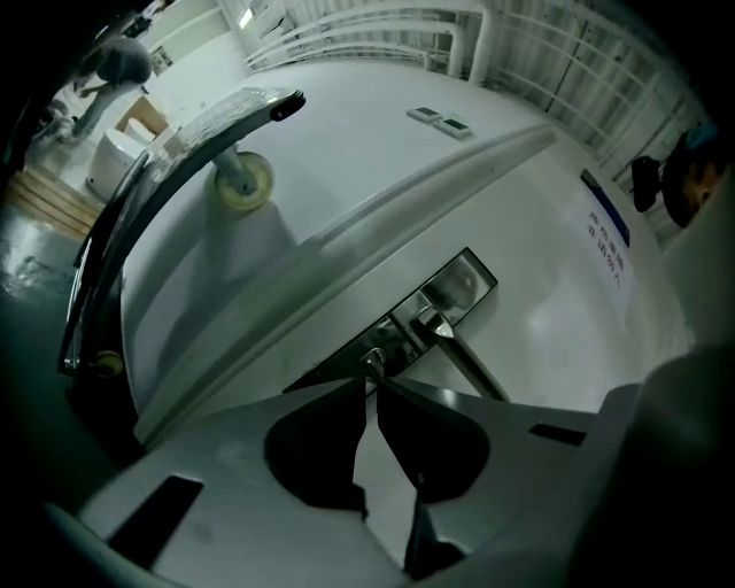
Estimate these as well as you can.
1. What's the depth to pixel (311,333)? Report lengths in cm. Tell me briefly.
Roughly 21.8 centimeters.
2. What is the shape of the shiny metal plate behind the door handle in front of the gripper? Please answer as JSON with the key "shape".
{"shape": "rectangular"}
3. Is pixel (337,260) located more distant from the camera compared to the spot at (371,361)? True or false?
True.
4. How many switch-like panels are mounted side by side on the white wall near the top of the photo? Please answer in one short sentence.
There are two switch-like panels on the wall.
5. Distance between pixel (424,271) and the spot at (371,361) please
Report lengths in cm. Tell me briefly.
Around 13.3 centimeters, point to point.
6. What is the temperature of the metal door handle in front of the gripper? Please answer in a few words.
The photo cannot show that.
